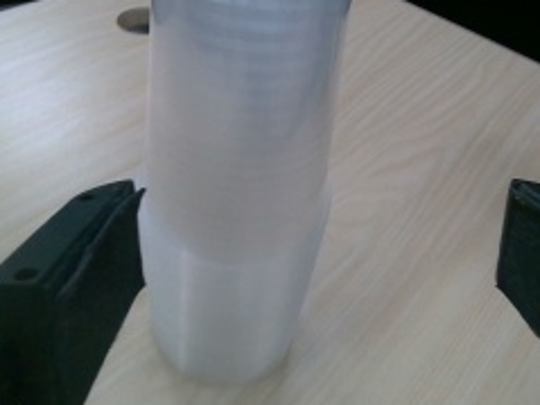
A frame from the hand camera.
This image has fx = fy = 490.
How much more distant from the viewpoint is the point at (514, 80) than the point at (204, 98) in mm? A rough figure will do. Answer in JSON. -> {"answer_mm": 313}
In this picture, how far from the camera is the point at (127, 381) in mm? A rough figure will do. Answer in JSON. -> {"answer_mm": 225}
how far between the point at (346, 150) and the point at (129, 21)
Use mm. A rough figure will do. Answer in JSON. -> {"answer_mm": 235}
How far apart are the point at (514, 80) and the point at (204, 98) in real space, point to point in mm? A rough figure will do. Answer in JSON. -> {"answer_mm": 403}
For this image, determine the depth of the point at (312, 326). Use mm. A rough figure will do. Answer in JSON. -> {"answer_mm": 254}
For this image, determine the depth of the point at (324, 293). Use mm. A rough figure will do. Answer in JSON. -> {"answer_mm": 268}
